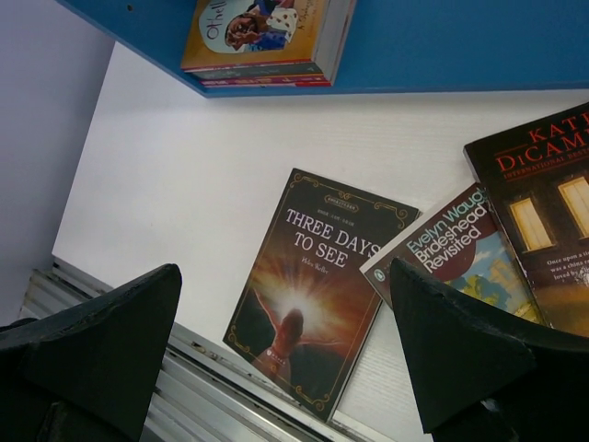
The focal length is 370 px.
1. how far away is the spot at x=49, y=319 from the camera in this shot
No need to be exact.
approx. 9 centimeters
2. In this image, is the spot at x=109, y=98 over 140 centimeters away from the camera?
nope
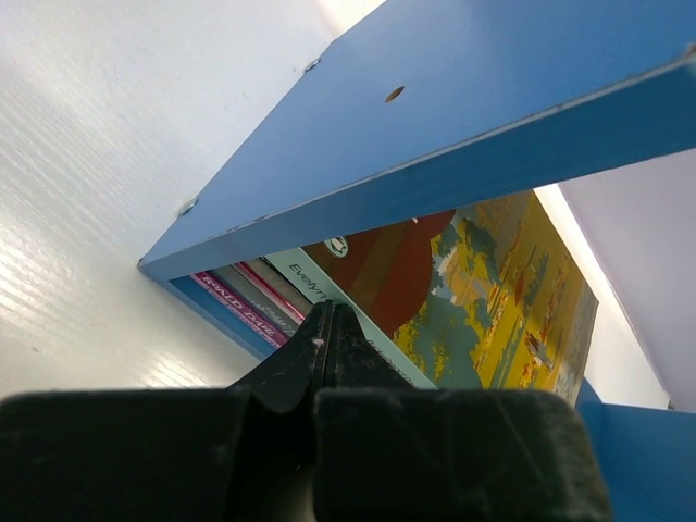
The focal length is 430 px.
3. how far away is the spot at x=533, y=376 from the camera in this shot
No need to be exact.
approx. 21 centimeters
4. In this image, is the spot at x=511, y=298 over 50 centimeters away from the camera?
nope
